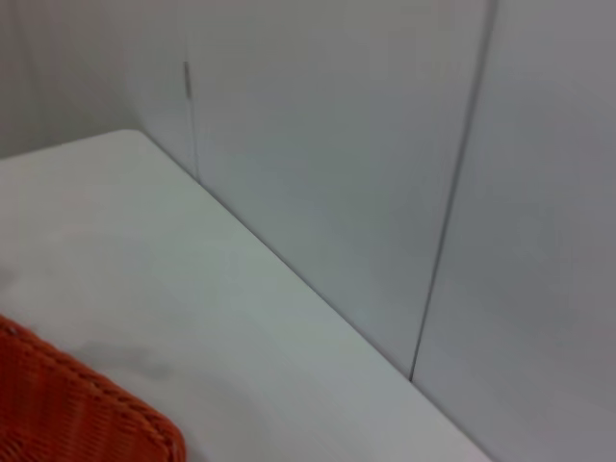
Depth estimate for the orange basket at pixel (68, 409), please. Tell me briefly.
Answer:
Depth: 41.9 cm.
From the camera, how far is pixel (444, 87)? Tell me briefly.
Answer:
Approximately 38.3 cm.
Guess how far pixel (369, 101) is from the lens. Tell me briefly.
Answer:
About 44.5 cm from the camera.
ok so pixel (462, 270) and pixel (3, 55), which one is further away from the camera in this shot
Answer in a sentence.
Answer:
Pixel (3, 55) is more distant.
